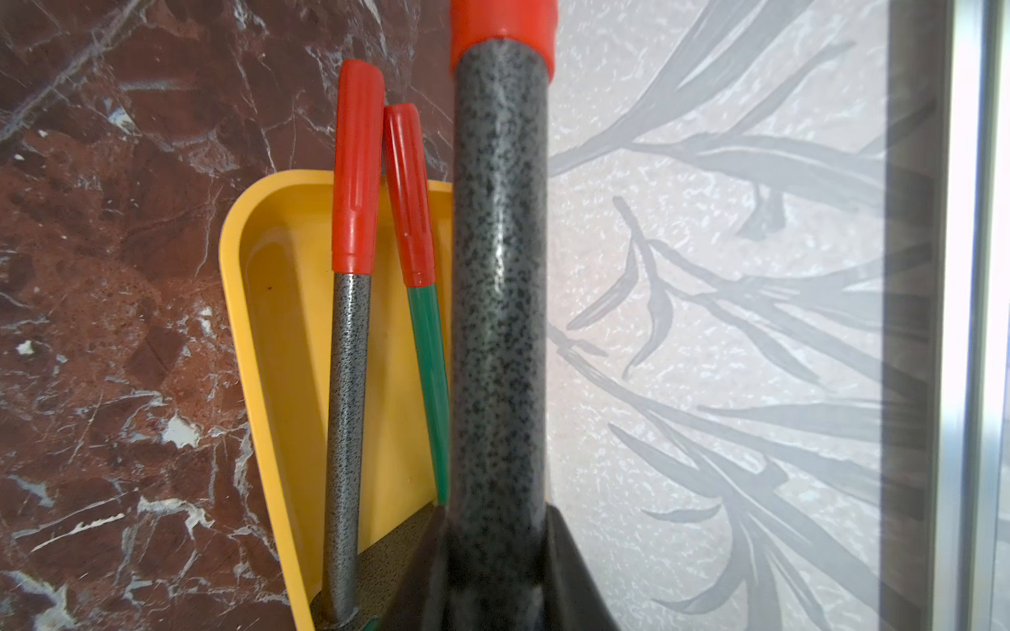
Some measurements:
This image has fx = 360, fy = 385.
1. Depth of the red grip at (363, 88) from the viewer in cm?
20.0
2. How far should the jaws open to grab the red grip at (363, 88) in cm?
2.5
